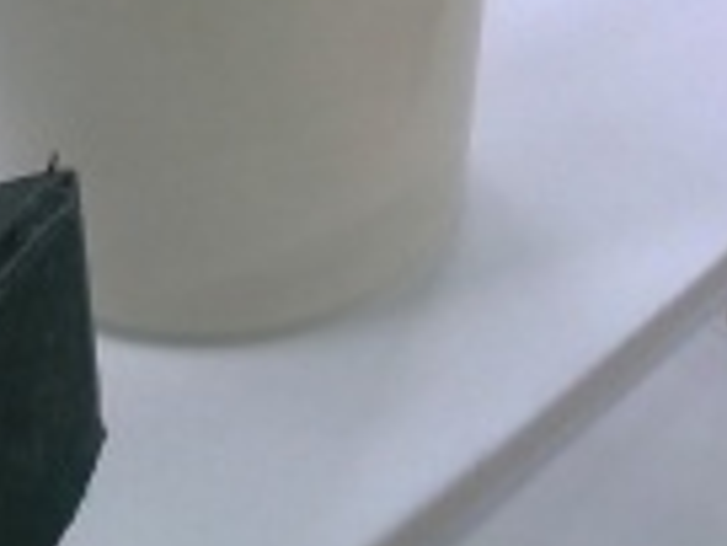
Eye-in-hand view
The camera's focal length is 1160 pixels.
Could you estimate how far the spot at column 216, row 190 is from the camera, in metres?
Approx. 0.153m.
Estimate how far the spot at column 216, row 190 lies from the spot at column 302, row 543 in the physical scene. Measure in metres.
Approx. 0.046m.
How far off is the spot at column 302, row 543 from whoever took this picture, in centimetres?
Approx. 14.3cm.
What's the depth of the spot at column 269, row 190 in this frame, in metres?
Approx. 0.154m.
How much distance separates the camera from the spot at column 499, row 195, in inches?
Approx. 7.5in.
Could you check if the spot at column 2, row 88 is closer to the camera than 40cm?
Yes.
